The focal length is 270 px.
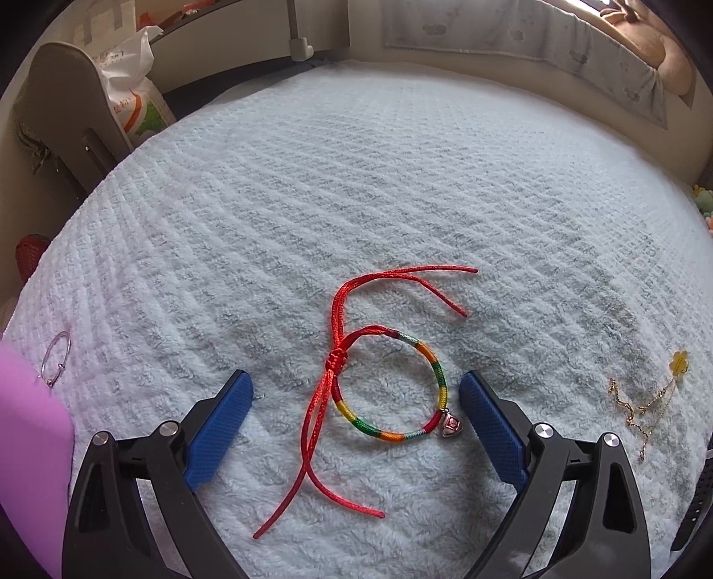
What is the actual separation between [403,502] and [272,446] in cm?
5.3

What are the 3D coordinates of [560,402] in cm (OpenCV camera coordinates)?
(9.2, 4.7, 9.1)

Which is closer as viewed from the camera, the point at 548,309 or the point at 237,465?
the point at 237,465

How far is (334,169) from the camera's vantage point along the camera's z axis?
0.194 m

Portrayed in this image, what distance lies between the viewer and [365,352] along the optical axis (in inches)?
4.34

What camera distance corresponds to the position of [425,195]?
171mm

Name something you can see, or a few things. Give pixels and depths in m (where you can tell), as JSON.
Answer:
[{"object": "red cords", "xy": [307, 457]}, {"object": "bed", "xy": [400, 201], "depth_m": 0.167}, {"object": "gold chain", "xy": [630, 412]}, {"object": "woven bracelet", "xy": [391, 388]}]

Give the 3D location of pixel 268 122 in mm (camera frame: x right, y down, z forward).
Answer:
(-110, -217, 276)

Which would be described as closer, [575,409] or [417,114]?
[575,409]

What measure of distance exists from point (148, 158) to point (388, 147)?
0.321 meters

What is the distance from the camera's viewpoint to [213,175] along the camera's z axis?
201mm

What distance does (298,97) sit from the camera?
348 millimetres

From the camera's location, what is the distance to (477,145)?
8.86 inches

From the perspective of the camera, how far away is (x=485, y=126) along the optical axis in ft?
0.877

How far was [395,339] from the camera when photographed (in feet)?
0.360

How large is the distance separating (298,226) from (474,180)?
0.137m

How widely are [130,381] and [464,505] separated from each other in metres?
0.161

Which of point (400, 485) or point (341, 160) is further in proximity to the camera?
point (341, 160)
